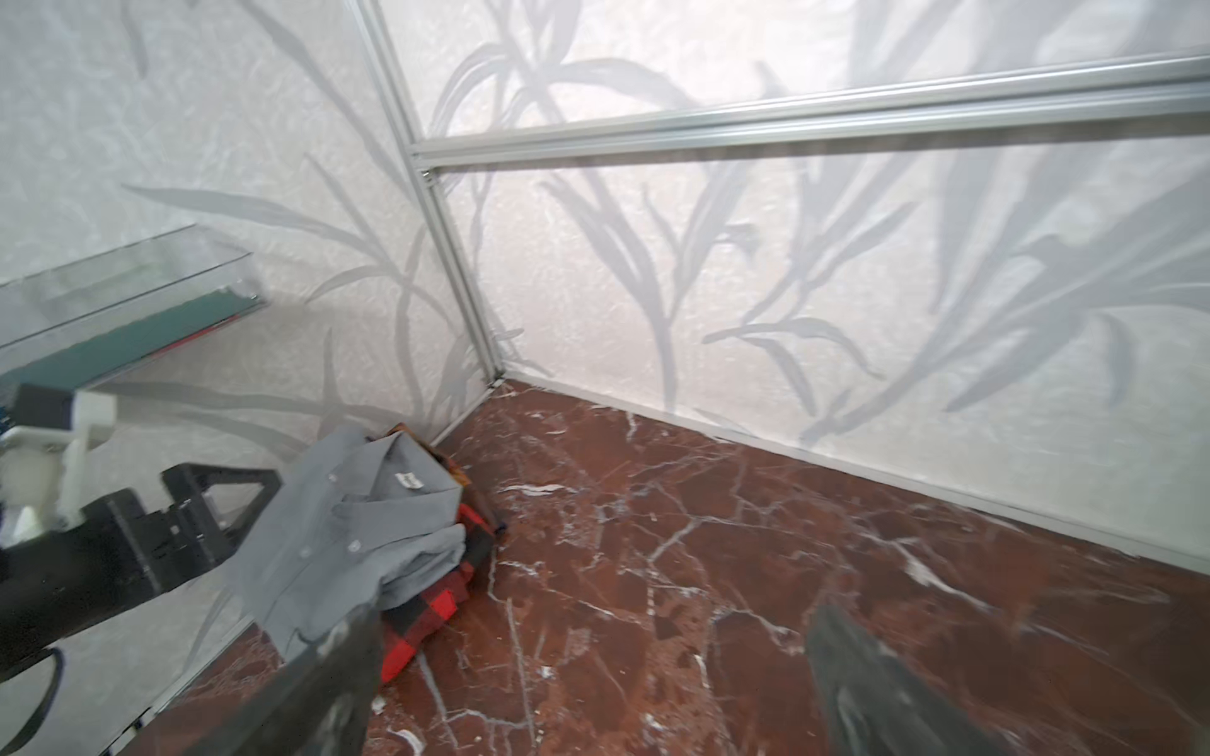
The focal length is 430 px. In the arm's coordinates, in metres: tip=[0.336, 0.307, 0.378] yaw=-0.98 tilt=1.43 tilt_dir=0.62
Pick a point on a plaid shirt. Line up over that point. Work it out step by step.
Plaid shirt: pixel (426, 618)
Spot straight below the gripper: below the image
Offset right in the image ~ -0.234 m
Offset up in the image ~ 0.188 m
Image right, in the arm's axes = (cos(yaw), sin(yaw)) = (cos(-0.98), sin(-0.98)) = (0.557, -0.830)
Image up, in the arm's axes = (-sin(yaw), cos(yaw)) = (0.830, 0.557)
Move = offset right * image right + offset up * image up = -0.234 * (0.557, -0.830) + 0.188 * (0.830, 0.557) = (0.026, 0.299) m
Target = tip + move = (0.336, 0.307) + (0.026, 0.299) = (0.362, 0.606) m
Distance to move = sqrt(0.026**2 + 0.299**2) = 0.300 m
Lined up to begin with (within 0.02 m)? 0.300 >= 0.02, so no
